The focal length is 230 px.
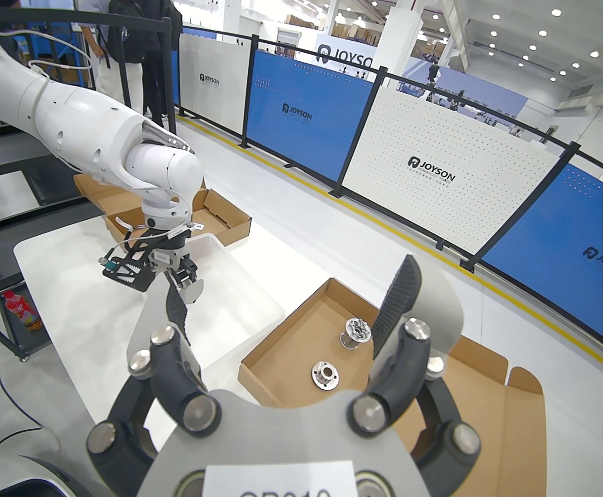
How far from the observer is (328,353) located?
0.494 metres

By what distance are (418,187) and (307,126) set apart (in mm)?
1170

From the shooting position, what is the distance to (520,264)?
1595mm

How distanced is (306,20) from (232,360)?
235.12 inches

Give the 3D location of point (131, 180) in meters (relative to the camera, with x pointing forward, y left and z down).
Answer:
(0.327, 0.239, -0.104)

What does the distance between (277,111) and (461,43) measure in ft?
12.555

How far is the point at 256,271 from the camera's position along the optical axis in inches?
24.37

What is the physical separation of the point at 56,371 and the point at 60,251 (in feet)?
2.145

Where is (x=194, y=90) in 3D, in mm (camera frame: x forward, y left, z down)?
(2826, 1288, -2076)

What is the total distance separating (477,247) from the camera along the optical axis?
5.639 ft

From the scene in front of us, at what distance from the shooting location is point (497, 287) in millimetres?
1738

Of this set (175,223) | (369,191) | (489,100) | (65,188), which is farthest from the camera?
(489,100)

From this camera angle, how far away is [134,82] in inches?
76.44

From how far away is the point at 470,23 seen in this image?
10.670ft

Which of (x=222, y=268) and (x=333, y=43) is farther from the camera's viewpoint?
(x=333, y=43)

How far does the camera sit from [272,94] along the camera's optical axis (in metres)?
2.258

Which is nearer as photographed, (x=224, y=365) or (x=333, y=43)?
(x=224, y=365)

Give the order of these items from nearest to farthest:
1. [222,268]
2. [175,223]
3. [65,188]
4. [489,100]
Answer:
[175,223] → [222,268] → [65,188] → [489,100]

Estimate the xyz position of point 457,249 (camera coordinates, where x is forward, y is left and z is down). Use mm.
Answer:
(1826, -1337, -7)

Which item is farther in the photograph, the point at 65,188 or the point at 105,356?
the point at 65,188

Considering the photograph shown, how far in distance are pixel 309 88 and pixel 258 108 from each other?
66.3cm

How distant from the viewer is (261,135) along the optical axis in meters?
2.539

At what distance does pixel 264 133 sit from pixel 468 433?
2.809 metres
